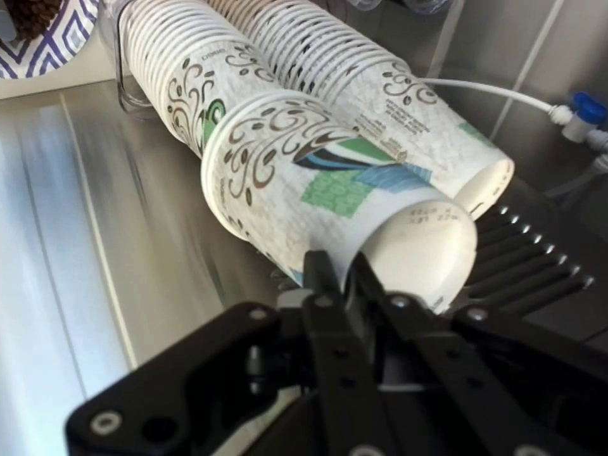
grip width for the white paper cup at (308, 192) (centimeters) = 6.2
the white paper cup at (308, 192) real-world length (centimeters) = 13.5
